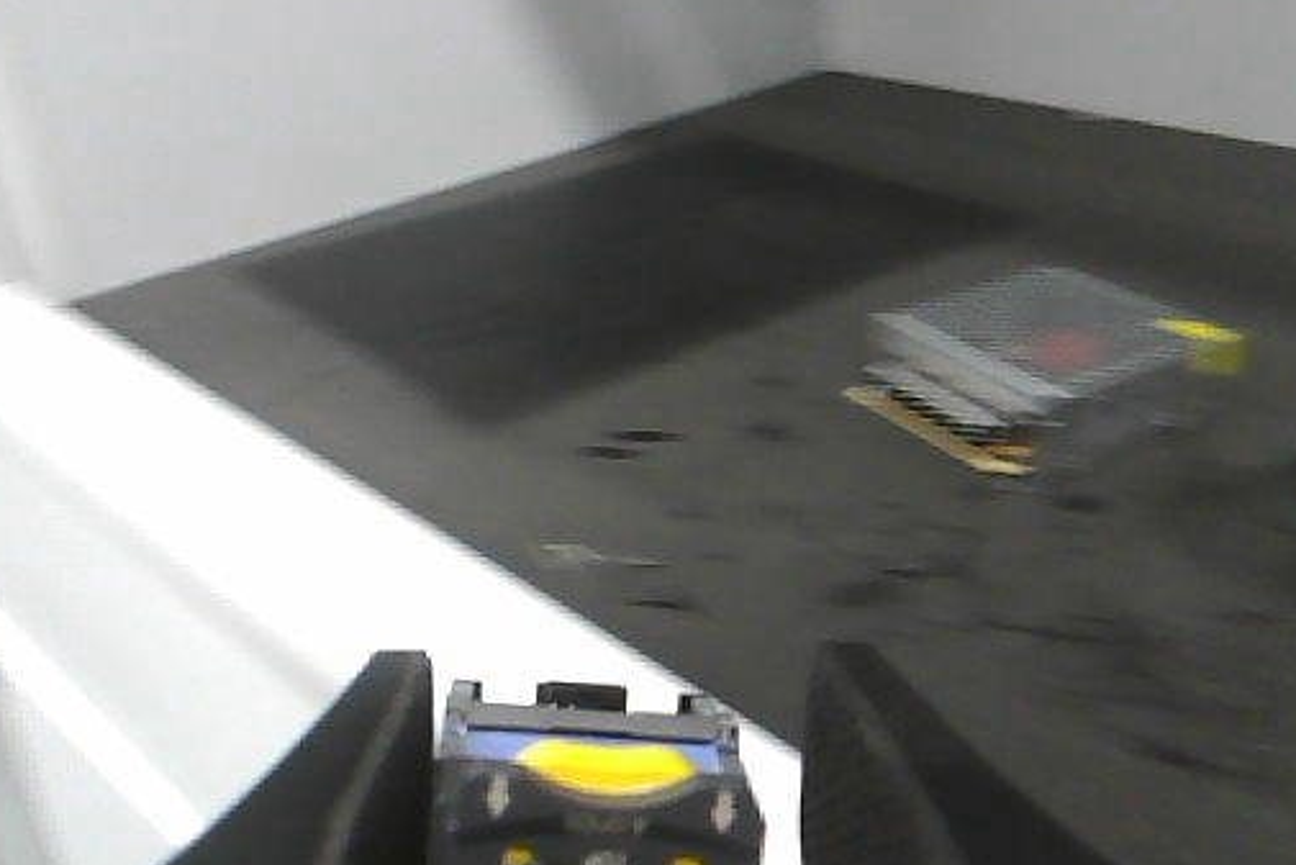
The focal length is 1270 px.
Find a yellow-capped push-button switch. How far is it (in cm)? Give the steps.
Location: (583, 766)
Opposite edges: (519, 763), (693, 773)
Apparent size = √((693 - 519)² + (773 - 763)²) = 174 px
Real size ≈ 1.4 cm
Distance from the camera = focal length · real size / apparent size = 1270 · 1.4 / 174 = 10.2 cm
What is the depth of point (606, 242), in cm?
78.0
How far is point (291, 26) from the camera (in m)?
0.775
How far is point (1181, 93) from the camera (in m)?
0.948
